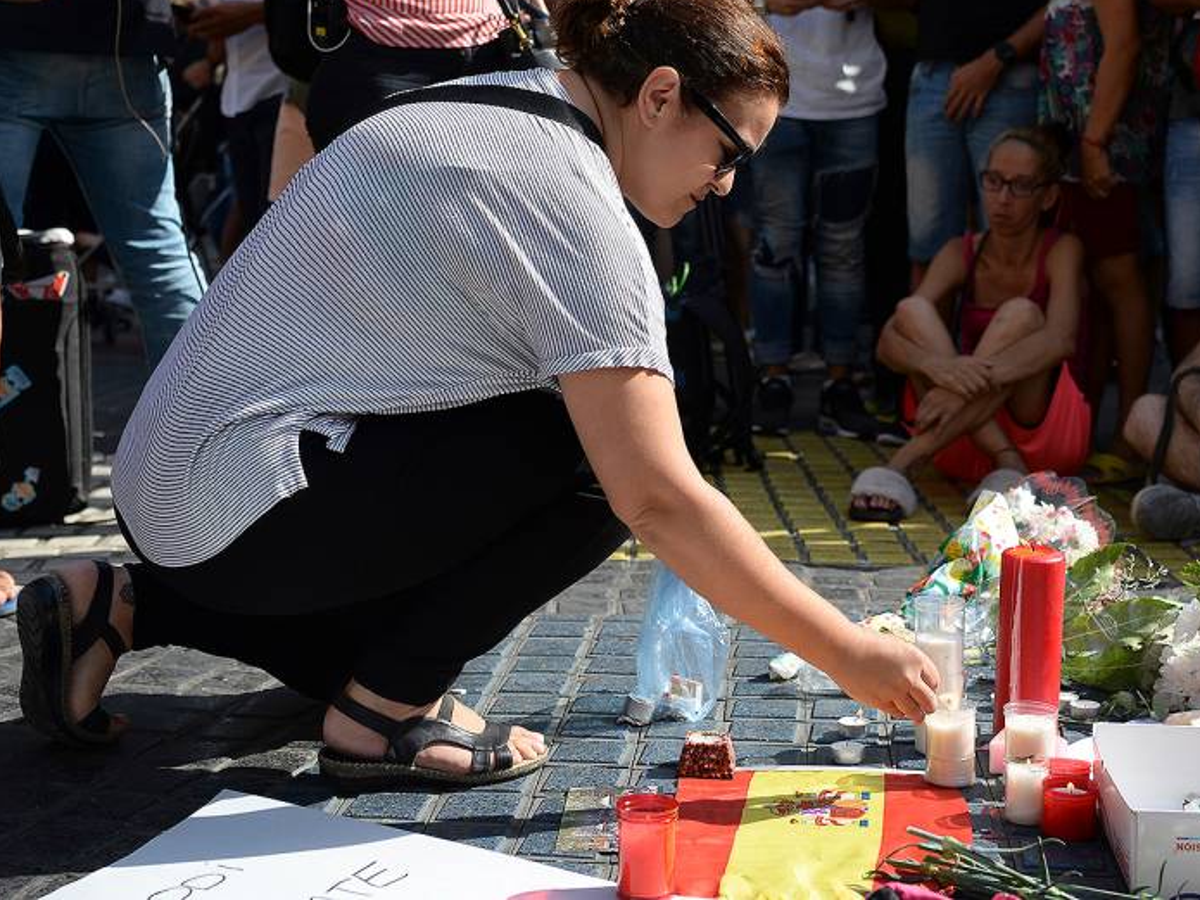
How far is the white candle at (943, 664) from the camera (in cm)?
332.6
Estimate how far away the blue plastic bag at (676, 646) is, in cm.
371.1
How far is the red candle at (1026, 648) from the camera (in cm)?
327.9
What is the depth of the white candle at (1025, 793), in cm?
308.6
